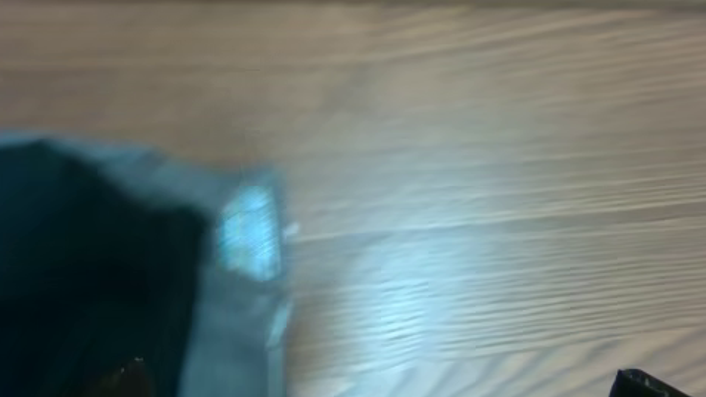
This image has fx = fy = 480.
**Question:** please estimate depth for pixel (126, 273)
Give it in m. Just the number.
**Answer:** 0.199

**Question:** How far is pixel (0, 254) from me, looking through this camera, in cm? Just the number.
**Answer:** 19.4

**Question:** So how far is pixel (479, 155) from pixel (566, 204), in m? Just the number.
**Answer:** 0.073

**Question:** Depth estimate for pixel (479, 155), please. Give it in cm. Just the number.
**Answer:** 33.4

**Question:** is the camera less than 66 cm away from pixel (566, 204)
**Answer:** Yes.

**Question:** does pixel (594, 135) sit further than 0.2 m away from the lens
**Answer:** Yes.

